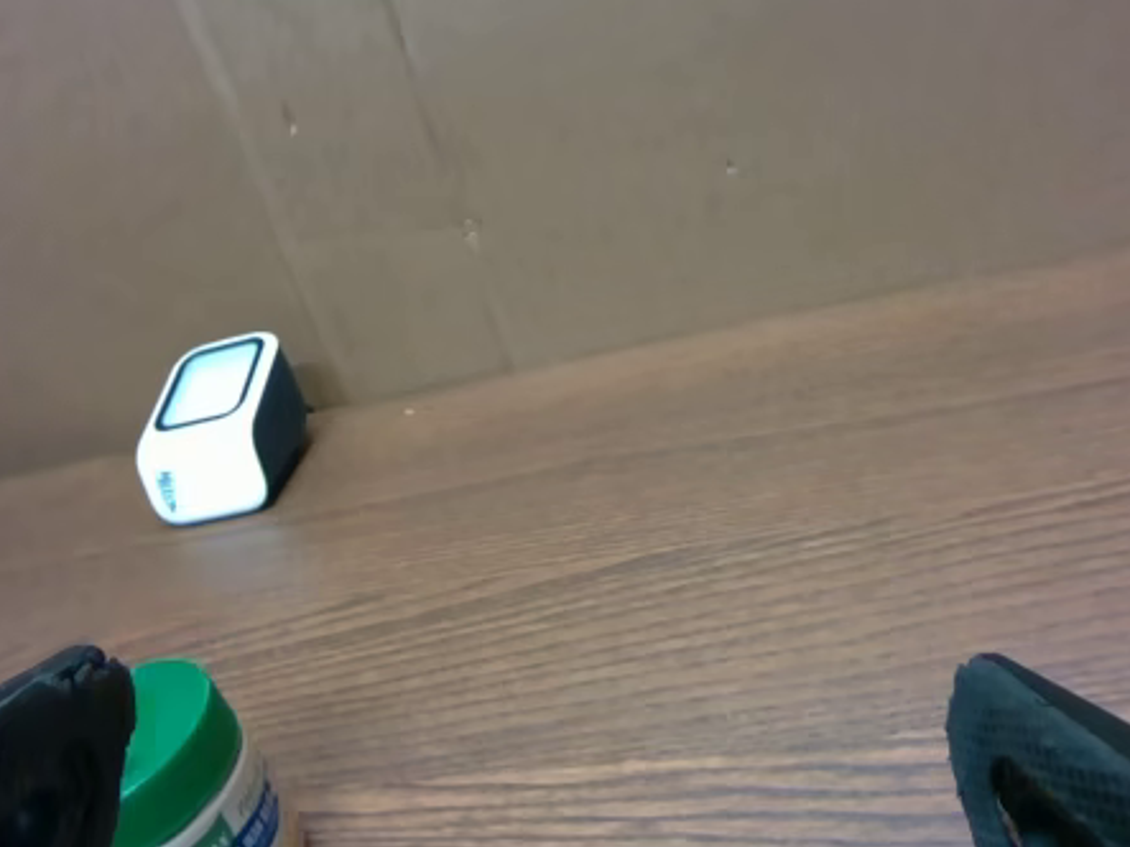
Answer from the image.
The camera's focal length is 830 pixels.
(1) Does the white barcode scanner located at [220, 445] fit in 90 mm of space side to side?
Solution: no
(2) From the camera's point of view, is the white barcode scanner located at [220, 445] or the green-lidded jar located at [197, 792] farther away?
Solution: the white barcode scanner
